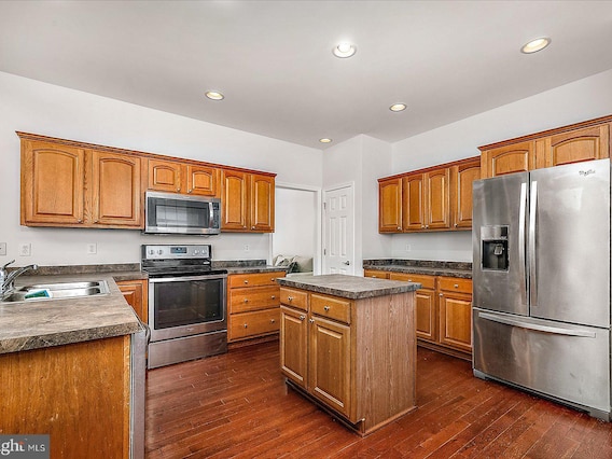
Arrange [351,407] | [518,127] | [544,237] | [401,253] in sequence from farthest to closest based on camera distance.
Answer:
[401,253], [518,127], [544,237], [351,407]

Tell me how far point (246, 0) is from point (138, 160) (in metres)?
2.10

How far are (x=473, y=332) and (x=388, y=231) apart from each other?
1953 mm

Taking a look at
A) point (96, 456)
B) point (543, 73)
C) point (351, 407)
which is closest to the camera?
point (96, 456)

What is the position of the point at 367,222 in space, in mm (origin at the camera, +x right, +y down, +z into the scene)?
(924, -105, 4630)

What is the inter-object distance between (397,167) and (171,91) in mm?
3258

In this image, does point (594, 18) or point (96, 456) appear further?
point (594, 18)

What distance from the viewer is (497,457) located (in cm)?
178

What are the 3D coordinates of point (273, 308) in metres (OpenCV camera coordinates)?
(-0.41, 1.00, 4.04)

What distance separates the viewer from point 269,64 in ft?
9.17

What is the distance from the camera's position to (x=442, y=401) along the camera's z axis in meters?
2.43

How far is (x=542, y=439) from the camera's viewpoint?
6.35ft

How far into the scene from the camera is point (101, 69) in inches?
116

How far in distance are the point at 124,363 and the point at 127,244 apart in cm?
276

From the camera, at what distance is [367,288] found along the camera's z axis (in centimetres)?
213

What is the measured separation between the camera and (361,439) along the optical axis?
6.50ft

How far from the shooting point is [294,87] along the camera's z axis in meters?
3.22

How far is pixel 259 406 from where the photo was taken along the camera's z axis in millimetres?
2402

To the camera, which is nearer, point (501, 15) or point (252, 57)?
point (501, 15)

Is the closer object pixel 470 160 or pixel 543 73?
pixel 543 73

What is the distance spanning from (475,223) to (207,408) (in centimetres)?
275

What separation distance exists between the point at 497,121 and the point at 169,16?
349cm

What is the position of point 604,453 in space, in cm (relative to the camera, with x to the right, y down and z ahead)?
(176, 132, 179)
